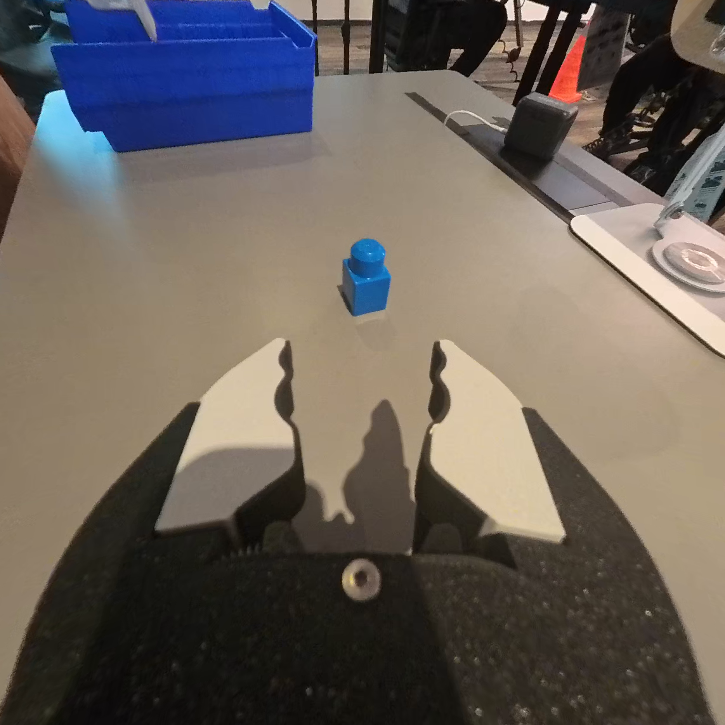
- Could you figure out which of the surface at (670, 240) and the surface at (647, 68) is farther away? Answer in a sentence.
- Between the surface at (670, 240) and the surface at (647, 68), the object deeper in the scene is the surface at (647, 68).
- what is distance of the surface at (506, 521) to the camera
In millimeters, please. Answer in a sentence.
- In this image, the depth of the surface at (506, 521) is roughly 62 millimetres.
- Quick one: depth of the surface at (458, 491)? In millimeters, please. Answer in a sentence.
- From the viewpoint of this photo, the surface at (458, 491) is 66 millimetres away.
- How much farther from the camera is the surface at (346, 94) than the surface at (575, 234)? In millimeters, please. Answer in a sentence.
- The extra depth of the surface at (346, 94) over the surface at (575, 234) is 208 millimetres.
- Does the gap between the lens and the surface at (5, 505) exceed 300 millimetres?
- Nope.
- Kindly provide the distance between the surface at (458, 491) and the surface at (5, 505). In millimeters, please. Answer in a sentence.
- The distance separating the surface at (458, 491) and the surface at (5, 505) is roughly 255 millimetres.
